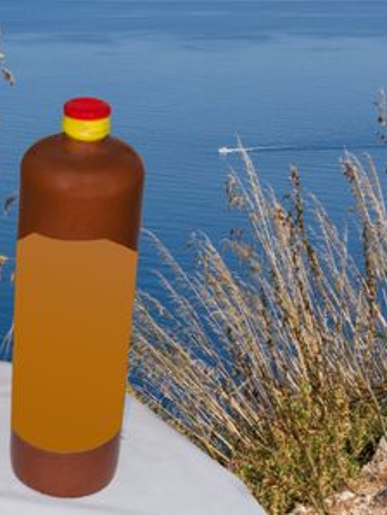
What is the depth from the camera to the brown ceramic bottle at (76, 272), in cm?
108.6
